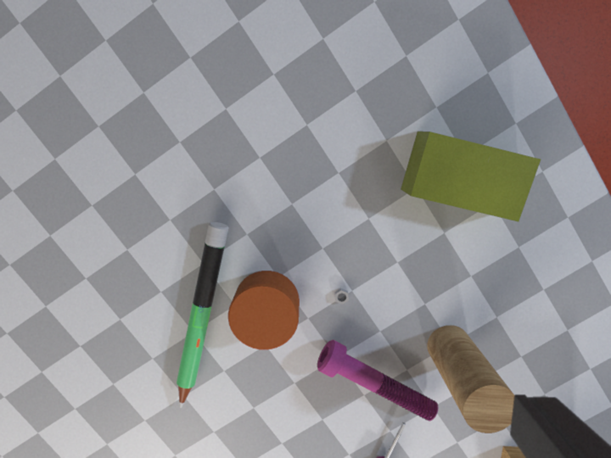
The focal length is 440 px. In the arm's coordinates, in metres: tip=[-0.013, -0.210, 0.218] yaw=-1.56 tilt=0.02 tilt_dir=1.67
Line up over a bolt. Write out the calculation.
Bolt: at (374, 380)
Spot straight below the gripper: (290, 199)
Offset right in the picture ~ 0.060 m
Offset up in the picture ~ -0.130 m
Picture right, in the arm's axes = (cos(yaw), sin(yaw)) = (cos(-1.56), sin(-1.56)) = (0.011, -1.000)
Picture up, in the arm's axes = (-sin(yaw), cos(yaw)) = (1.000, 0.011)
Move = offset right * picture right + offset up * picture up = 0.060 * (0.011, -1.000) + (-0.130) * (1.000, 0.011) = (-0.129, -0.061) m
New position = tip + move = (-0.013, -0.210) + (-0.129, -0.061) = (-0.142, -0.271) m
Distance to move = sqrt((-0.129)**2 + (-0.061)**2) = 0.143 m
Lined up before moving (within 0.02 m)? 0.143 >= 0.02, so no
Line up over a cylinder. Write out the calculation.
Cylinder: at (265, 310)
Spot straight below the gripper: (290, 199)
Offset right in the picture ~ -0.017 m
Offset up in the picture ~ -0.071 m
Picture right, in the arm's axes = (cos(yaw), sin(yaw)) = (cos(-1.56), sin(-1.56)) = (0.011, -1.000)
Picture up, in the arm's axes = (-sin(yaw), cos(yaw)) = (1.000, 0.011)
Move = offset right * picture right + offset up * picture up = -0.017 * (0.011, -1.000) + (-0.071) * (1.000, 0.011) = (-0.071, 0.016) m
New position = tip + move = (-0.013, -0.210) + (-0.071, 0.016) = (-0.084, -0.194) m
Distance to move = sqrt((-0.071)**2 + 0.016**2) = 0.073 m
Lined up before moving (within 0.02 m)? 0.073 >= 0.02, so no
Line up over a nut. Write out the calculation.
Nut: at (342, 300)
Spot straight below the gripper: (290, 199)
Offset right in the picture ~ 0.036 m
Offset up in the picture ~ -0.075 m
Picture right, in the arm's axes = (cos(yaw), sin(yaw)) = (cos(-1.56), sin(-1.56)) = (0.011, -1.000)
Picture up, in the arm's axes = (-sin(yaw), cos(yaw)) = (1.000, 0.011)
Move = offset right * picture right + offset up * picture up = 0.036 * (0.011, -1.000) + (-0.075) * (1.000, 0.011) = (-0.075, -0.037) m
New position = tip + move = (-0.013, -0.210) + (-0.075, -0.037) = (-0.088, -0.247) m
Distance to move = sqrt((-0.075)**2 + (-0.037)**2) = 0.084 m
Lined up before moving (within 0.02 m)? 0.084 >= 0.02, so no
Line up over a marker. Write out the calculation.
Marker: at (201, 308)
Spot straight below the gripper: (290, 199)
Offset right in the picture ~ -0.064 m
Offset up in the picture ~ -0.075 m
Picture right, in the arm's axes = (cos(yaw), sin(yaw)) = (cos(-1.56), sin(-1.56)) = (0.011, -1.000)
Picture up, in the arm's axes = (-sin(yaw), cos(yaw)) = (1.000, 0.011)
Move = offset right * picture right + offset up * picture up = -0.064 * (0.011, -1.000) + (-0.075) * (1.000, 0.011) = (-0.076, 0.063) m
New position = tip + move = (-0.013, -0.210) + (-0.076, 0.063) = (-0.089, -0.147) m
Distance to move = sqrt((-0.076)**2 + 0.063**2) = 0.099 m
Lined up before moving (within 0.02 m)? 0.099 >= 0.02, so no
